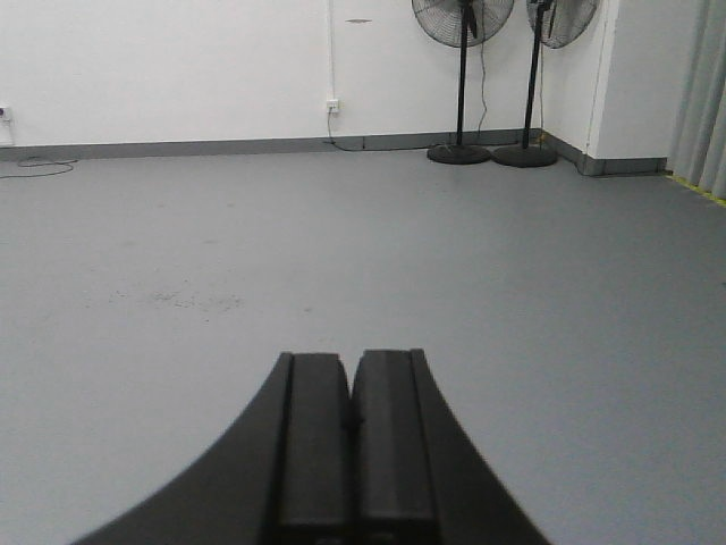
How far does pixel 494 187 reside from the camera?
114.53 inches

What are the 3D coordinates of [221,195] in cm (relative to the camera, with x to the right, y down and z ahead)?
(-65.3, -26.8, 289.7)

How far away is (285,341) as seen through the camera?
1690 mm

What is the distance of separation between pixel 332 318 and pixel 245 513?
5.667 feet

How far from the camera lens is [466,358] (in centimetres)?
159.5

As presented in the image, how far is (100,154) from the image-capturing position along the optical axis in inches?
141.41

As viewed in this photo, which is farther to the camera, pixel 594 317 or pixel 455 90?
pixel 455 90

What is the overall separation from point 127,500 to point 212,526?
127.2 centimetres

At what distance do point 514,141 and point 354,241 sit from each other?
1796 mm

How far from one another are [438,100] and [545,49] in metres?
0.684

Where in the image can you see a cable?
[329,127]

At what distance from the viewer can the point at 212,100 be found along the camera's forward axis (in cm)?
348.0

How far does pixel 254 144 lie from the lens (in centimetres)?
360.0

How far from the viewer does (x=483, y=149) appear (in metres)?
3.482

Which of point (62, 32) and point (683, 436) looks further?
point (62, 32)

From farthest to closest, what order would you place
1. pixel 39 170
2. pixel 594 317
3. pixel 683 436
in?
pixel 39 170, pixel 594 317, pixel 683 436

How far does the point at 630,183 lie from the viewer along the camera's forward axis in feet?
9.601

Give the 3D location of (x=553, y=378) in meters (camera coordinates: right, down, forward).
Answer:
(0.548, 0.350, 1.505)
